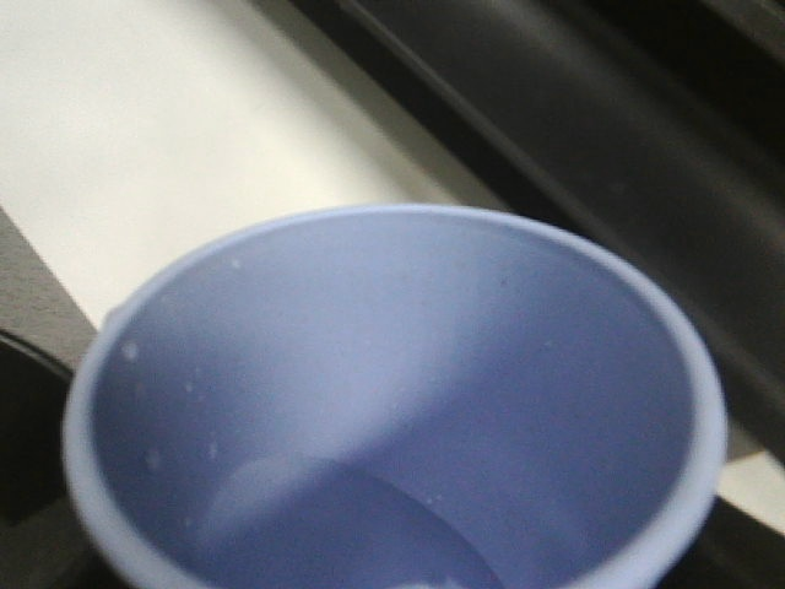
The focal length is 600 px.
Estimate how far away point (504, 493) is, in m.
0.13
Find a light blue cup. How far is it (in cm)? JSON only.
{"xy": [405, 395], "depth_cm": 13.8}
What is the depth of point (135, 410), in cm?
9.2
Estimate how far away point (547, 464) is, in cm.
11.8
